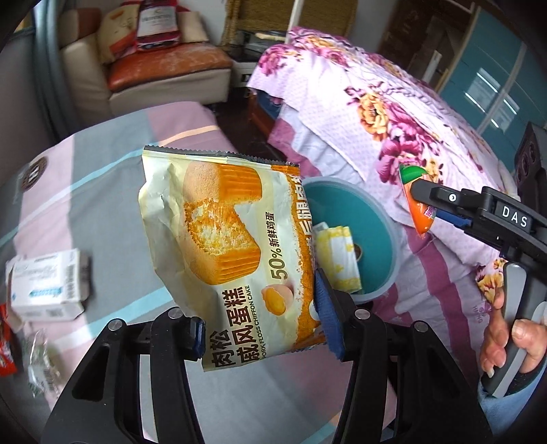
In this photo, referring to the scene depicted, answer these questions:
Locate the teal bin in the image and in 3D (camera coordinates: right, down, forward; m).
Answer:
[383,222], at (0.226, 0.000, 0.367)

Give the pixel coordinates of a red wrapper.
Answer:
(7, 345)

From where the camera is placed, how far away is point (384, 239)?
364 mm

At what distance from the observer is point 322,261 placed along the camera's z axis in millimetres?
381

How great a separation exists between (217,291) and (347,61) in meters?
0.712

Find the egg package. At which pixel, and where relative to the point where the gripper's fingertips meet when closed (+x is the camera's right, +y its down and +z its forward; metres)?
[415,204], offset (0.118, -0.049, 0.007)

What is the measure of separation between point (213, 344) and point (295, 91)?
2.054 feet

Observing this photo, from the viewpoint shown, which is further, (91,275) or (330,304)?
(91,275)

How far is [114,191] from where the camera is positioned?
214 mm

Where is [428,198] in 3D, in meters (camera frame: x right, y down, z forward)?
(0.124, -0.019, 0.127)

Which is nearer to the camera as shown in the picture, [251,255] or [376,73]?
[251,255]

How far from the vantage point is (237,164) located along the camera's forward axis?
101mm

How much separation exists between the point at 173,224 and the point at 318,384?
0.630 ft

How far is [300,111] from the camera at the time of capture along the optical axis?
0.508 metres

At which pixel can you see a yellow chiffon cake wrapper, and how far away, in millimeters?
(226, 253), 90 millimeters

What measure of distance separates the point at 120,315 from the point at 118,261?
0.057m

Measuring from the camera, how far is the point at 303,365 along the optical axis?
0.531 feet

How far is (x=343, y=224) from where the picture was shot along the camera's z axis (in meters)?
0.453

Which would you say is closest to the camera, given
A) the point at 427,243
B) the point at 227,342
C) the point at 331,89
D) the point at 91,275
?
the point at 227,342

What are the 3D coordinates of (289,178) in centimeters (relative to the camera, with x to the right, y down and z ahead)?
(1.2, -2.5, 11.6)

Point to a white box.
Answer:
(48,283)

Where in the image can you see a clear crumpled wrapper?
(43, 362)

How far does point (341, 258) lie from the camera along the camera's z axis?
38.0 cm
